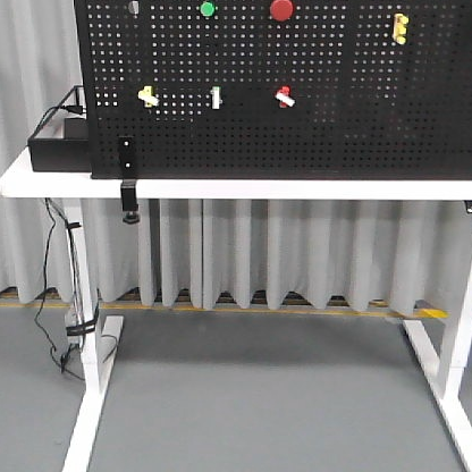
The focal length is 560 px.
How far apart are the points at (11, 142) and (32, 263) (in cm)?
45.8
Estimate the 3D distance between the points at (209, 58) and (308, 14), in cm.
18.9
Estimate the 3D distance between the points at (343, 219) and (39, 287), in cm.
114.5
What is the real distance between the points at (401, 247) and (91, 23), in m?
1.370
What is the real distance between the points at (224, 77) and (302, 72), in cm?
14.3
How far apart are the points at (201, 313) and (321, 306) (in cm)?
44.2
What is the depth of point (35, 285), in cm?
206.6
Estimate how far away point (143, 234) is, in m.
1.954
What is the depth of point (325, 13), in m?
0.966
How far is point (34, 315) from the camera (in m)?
2.038
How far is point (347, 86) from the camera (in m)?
1.026
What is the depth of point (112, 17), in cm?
97.5
